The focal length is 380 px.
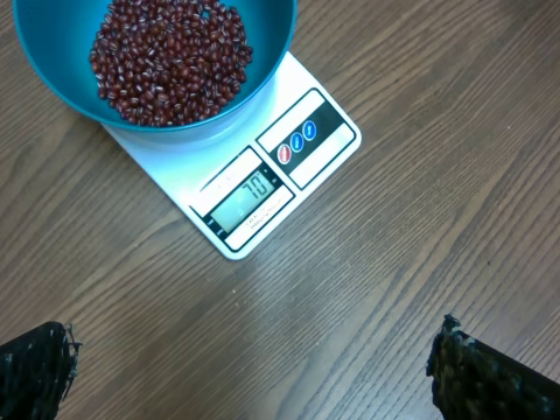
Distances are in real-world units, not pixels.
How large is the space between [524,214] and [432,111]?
0.400 feet

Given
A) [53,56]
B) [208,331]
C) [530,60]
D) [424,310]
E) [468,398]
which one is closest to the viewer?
[468,398]

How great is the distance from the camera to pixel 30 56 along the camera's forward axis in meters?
0.203

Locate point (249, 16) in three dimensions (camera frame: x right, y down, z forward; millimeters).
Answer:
(-24, -147, 287)

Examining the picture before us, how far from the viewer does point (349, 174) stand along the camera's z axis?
330 mm

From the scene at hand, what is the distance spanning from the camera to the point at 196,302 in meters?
0.300

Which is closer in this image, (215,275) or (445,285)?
(215,275)

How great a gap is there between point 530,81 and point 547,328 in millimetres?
223

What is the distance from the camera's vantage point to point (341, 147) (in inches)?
12.42

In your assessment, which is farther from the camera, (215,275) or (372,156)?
(372,156)

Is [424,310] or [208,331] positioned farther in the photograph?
[424,310]

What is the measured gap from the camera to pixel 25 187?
293 millimetres

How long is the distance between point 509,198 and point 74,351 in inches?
15.27

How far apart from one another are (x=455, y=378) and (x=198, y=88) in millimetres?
242

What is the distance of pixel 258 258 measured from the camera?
0.311 meters

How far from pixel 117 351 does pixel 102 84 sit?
0.665 feet

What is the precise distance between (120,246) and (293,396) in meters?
0.183

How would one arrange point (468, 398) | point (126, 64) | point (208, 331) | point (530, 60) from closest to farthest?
point (468, 398)
point (126, 64)
point (208, 331)
point (530, 60)

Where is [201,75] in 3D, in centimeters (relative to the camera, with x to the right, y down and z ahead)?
(-5.8, -9.8, 27.2)

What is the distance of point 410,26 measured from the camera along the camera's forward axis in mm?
355

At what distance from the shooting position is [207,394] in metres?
0.293

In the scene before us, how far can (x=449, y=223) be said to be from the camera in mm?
337

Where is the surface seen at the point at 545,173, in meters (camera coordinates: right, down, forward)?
(0.239, -0.033, 0.354)
